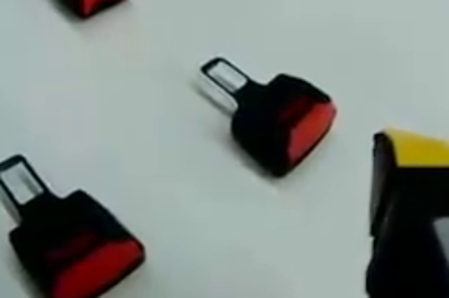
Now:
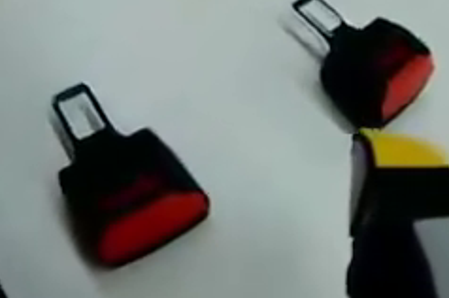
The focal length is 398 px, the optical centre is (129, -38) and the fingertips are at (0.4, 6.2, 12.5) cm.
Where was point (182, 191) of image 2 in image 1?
[118, 241]
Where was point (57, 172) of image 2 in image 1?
[7, 233]
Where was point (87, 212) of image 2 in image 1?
[38, 265]
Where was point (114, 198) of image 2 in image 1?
[60, 251]
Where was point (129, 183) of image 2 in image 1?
[71, 238]
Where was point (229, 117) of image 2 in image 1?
[152, 174]
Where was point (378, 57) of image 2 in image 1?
[281, 109]
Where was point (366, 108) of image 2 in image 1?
[276, 155]
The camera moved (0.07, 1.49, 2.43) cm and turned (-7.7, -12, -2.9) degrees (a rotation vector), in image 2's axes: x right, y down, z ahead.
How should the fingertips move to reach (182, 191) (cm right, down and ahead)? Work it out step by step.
Match in image 1: (118, 241)
Lens distortion: too large to triangulate
Depth ≈ 13.1 cm
Right of the camera ≈ 2.0 cm
Down from the camera ≈ 8.6 cm
Offset = (right, down, depth) - fingertips = (2.0, 8.6, 13.1) - (0.4, 6.2, 12.5) = (1.6, 2.4, 0.6) cm
Is that point where the fingertips would close? no
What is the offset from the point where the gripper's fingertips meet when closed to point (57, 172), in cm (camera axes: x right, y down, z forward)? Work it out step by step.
Match in image 1: (7, 233)
Lens distortion: too large to triangulate
Depth ≈ 16.4 cm
Right of the camera ≈ -3.3 cm
Down from the camera ≈ 9.7 cm
Offset = (right, down, depth) - fingertips = (-3.3, 9.7, 16.4) - (0.4, 6.2, 12.5) = (-3.7, 3.5, 3.9) cm
Is that point where the fingertips would close? no
